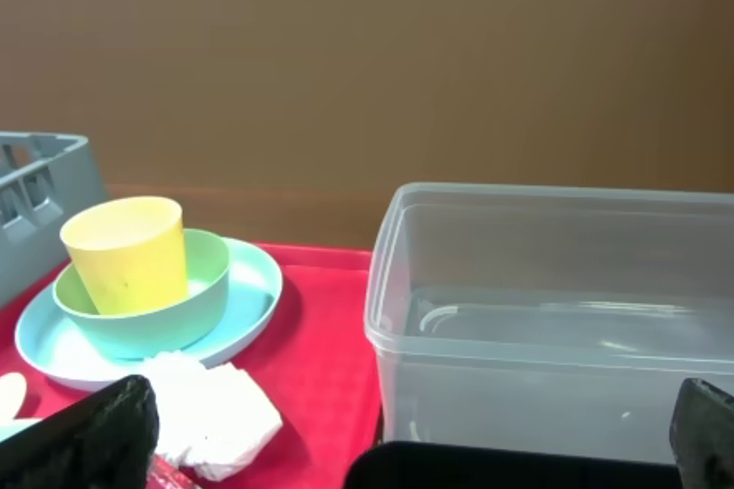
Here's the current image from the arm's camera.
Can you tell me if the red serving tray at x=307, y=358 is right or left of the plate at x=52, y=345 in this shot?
right

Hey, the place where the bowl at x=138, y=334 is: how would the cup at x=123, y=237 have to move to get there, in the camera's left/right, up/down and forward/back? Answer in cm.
1.6 right / 6.1 down / 1.3 back

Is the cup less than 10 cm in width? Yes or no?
yes

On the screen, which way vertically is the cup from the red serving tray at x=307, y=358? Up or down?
up

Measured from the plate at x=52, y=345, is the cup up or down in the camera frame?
up

